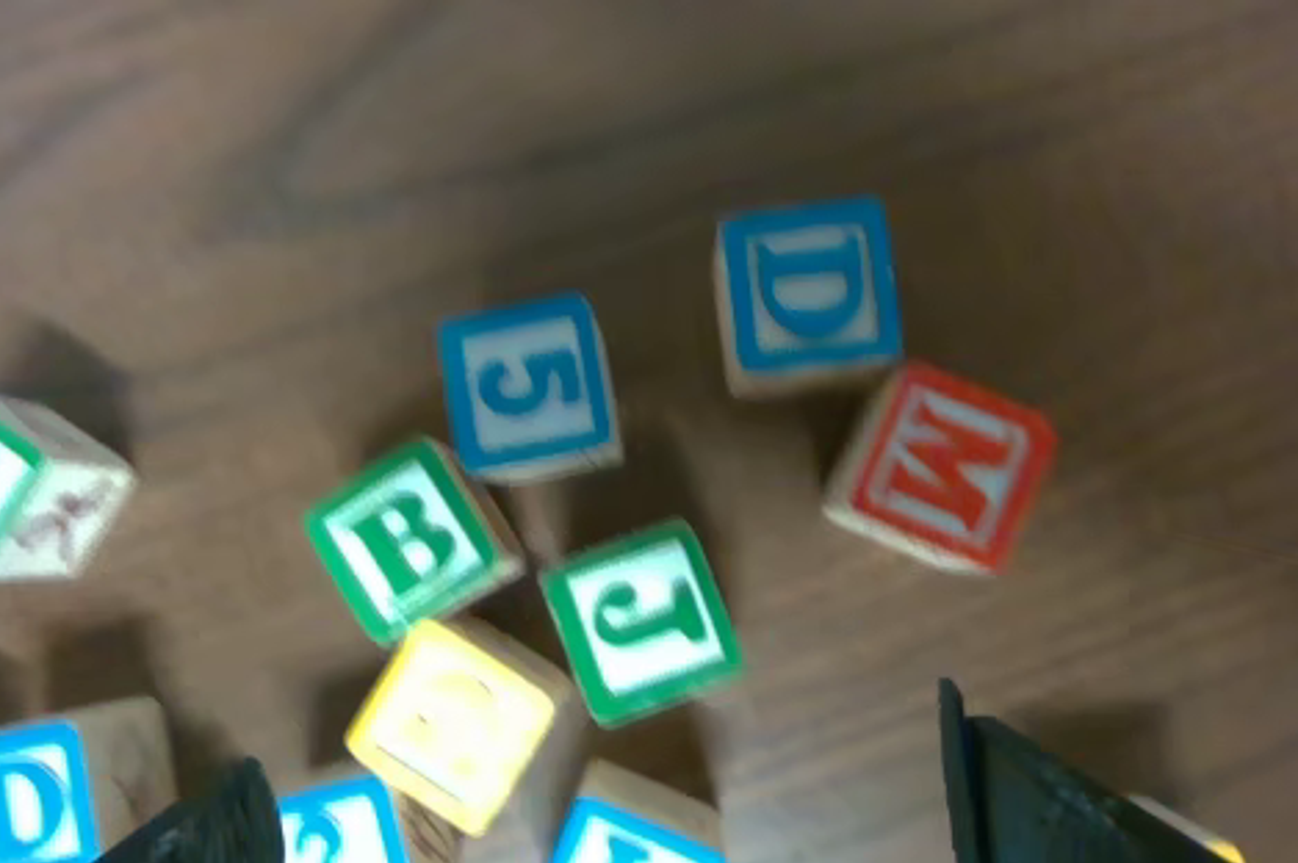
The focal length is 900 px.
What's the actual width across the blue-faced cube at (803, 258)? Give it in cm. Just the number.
3.3
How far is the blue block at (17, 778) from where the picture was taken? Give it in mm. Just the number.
177
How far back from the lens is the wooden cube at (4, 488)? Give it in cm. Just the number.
18.2
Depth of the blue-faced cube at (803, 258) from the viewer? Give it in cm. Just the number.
16.8
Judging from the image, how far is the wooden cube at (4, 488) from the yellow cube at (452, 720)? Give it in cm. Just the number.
10.4
